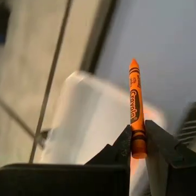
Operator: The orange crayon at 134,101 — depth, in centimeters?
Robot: 10.7 cm
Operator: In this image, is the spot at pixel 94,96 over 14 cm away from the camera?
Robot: yep
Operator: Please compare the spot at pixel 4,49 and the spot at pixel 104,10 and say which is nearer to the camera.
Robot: the spot at pixel 104,10
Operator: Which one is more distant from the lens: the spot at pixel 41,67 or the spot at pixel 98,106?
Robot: the spot at pixel 41,67
